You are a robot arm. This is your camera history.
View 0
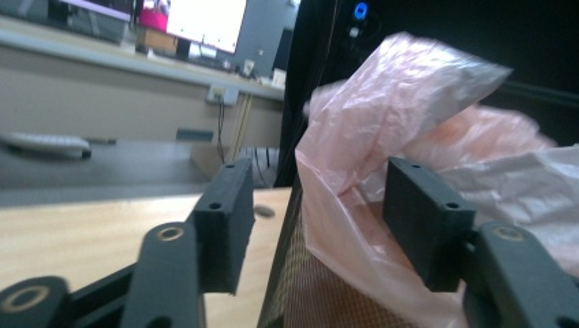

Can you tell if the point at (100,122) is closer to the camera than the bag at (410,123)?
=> no
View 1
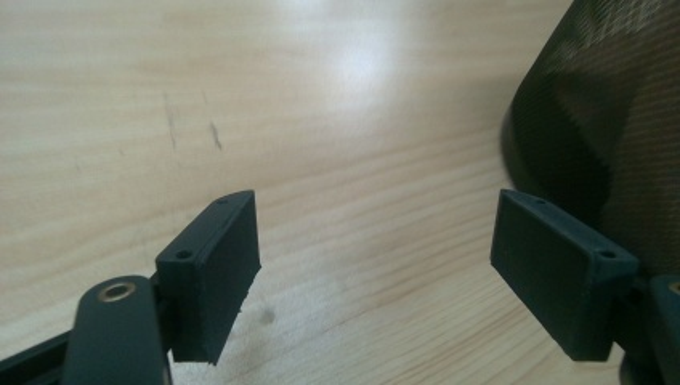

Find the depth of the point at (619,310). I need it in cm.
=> roughly 6.6 cm
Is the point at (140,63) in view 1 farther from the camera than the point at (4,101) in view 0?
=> no
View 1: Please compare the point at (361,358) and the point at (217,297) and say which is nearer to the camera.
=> the point at (217,297)
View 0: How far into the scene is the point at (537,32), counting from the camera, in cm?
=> roughly 101.0 cm
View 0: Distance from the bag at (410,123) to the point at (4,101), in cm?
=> roughly 155.7 cm
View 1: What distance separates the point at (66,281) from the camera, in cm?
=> roughly 13.6 cm
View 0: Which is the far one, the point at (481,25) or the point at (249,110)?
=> the point at (249,110)
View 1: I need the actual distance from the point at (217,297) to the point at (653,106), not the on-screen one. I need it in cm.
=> roughly 17.6 cm
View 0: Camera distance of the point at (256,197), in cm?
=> roughly 66.9 cm
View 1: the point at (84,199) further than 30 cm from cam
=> no
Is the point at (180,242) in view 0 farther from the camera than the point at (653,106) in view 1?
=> no
